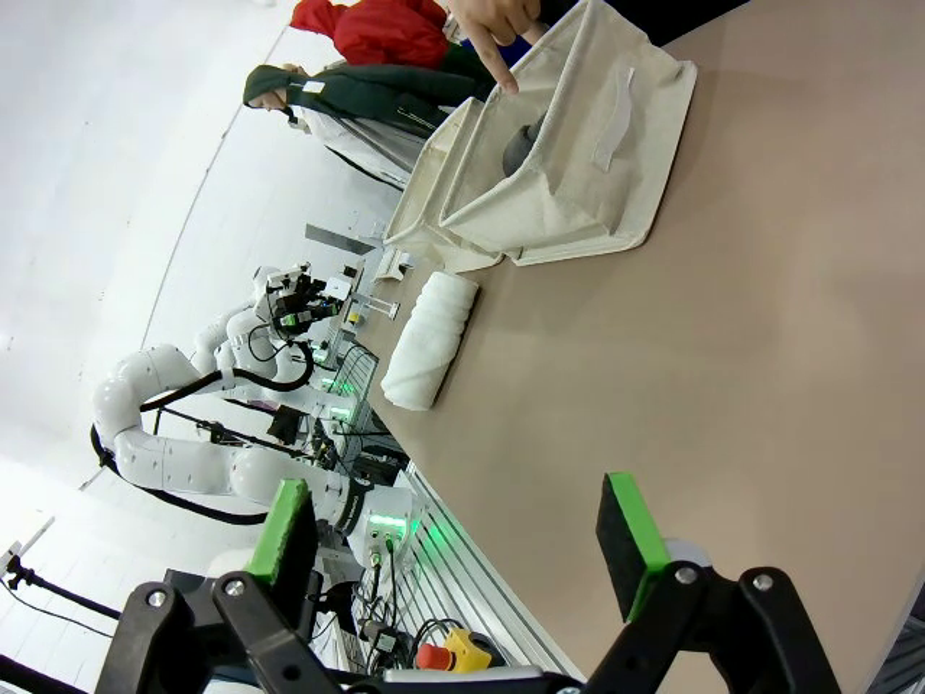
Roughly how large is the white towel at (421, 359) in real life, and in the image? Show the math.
Physical size ≈ 20.7 cm
Edges: (401, 406), (459, 277)
Apparent size = √((459 − 401)² + (406 − 277)²) = 141 px
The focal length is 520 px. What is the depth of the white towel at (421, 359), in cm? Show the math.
Depth = focal length × physical size / apparent size = 520 × 20.7 / 141 = 76.3 cm
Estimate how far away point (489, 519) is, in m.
0.51
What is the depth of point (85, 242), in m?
3.70
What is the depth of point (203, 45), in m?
3.94
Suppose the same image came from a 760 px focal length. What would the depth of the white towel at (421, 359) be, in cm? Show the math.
Depth = focal length × physical size / apparent size = 760 × 20.7 / 141 = 111.6 cm
